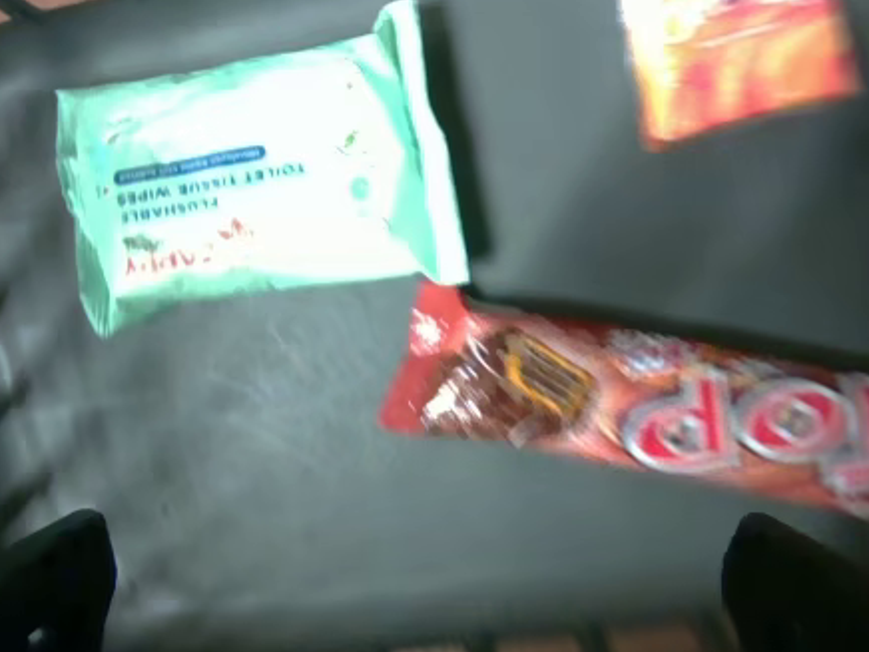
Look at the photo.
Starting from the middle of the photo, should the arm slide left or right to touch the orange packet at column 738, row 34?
right
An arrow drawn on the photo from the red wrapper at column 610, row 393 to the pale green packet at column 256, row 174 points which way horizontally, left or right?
left
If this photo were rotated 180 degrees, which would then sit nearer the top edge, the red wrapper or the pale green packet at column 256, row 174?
the red wrapper
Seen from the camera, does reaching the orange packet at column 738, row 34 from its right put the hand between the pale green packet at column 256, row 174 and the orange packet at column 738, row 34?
no
